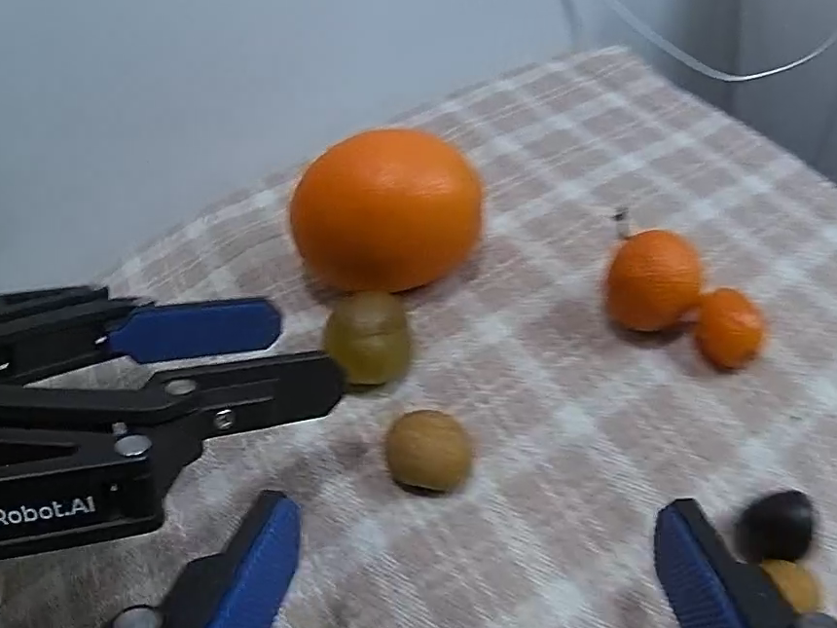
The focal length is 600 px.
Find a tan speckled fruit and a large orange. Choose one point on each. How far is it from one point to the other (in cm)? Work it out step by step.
Tan speckled fruit: pixel (425, 443), depth ≈ 17.5 cm
Large orange: pixel (387, 210), depth ≈ 20.4 cm
Difference in the image plane ≈ 7.8 cm
Depth difference = 20.4 - 17.5 = 2.9 cm
Total distance = sqrt(difference in the image plane^2 + depth difference^2) = sqrt(7.8^2 + 2.9^2) = 8.3 cm
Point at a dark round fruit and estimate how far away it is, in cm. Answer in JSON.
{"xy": [777, 527], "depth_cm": 14.6}
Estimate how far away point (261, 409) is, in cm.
14.3
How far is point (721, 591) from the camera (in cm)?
8.1
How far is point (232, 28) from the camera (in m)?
0.244
